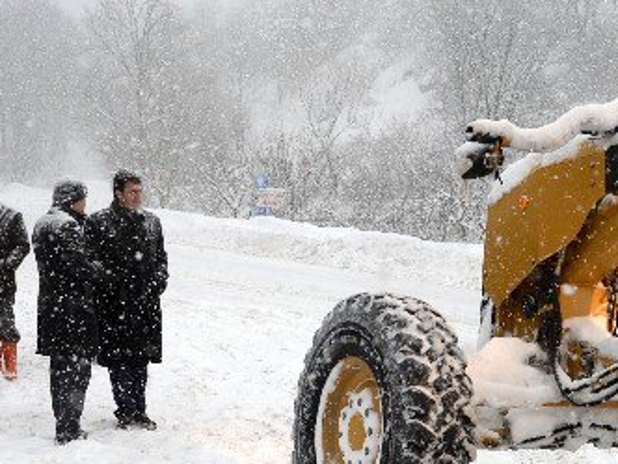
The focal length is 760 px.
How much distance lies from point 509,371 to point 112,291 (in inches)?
133

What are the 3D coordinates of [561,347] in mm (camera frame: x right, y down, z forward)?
(1209, 552, 3535)

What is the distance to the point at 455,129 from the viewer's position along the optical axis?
104 feet

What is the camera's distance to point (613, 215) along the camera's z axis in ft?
10.3

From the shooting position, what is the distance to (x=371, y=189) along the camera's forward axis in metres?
26.9

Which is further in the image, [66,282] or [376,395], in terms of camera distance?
[66,282]

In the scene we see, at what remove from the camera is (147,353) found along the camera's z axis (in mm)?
5749

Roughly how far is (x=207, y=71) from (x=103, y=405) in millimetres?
43437

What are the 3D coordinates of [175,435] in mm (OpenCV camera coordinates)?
(-974, 1492, 5520)

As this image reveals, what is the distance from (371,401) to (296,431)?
0.48m

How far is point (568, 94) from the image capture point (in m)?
34.0

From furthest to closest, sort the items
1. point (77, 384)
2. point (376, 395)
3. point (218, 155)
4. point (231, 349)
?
point (218, 155), point (231, 349), point (77, 384), point (376, 395)

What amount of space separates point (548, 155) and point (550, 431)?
1238 millimetres

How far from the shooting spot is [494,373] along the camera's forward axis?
11.2ft

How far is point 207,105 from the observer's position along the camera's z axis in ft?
145

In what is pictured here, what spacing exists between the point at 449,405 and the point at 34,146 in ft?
193

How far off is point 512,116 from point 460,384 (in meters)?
26.4

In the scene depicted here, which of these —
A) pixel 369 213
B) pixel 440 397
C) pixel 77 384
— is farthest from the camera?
pixel 369 213

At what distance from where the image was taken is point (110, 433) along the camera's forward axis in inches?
219

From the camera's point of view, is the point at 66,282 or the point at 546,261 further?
the point at 66,282

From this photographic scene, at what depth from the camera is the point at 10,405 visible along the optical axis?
256 inches

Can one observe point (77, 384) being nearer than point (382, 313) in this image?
No

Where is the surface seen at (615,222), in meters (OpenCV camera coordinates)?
(1.29, -0.04, 3.14)
